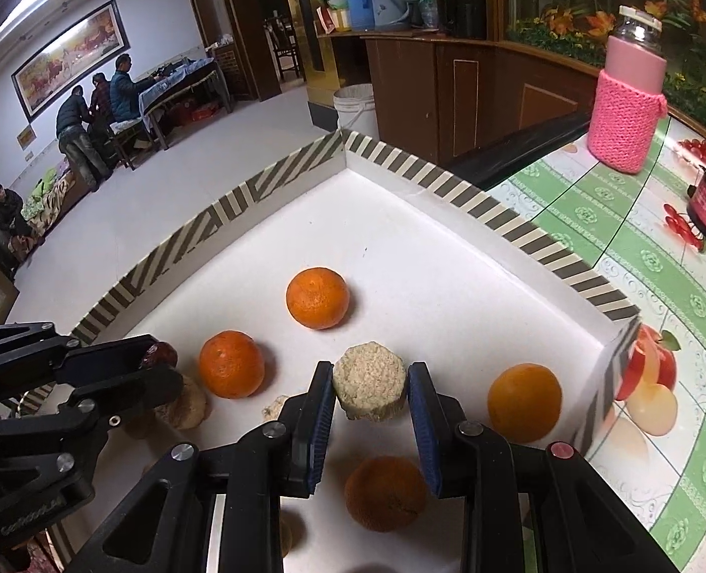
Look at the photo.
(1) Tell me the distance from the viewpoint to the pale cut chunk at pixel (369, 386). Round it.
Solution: ~11 centimetres
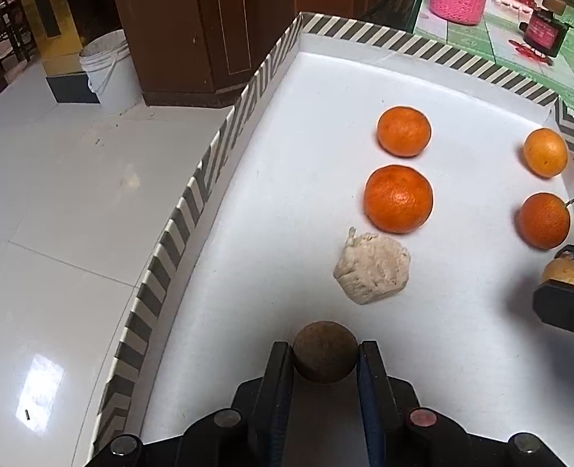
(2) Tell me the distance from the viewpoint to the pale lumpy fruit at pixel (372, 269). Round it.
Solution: ~13 centimetres
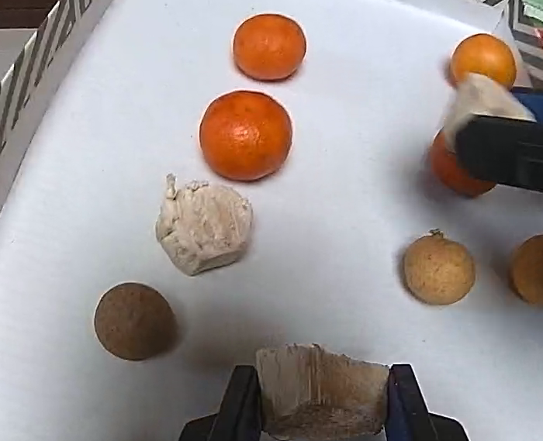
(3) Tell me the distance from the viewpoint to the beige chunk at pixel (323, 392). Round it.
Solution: ~10 centimetres
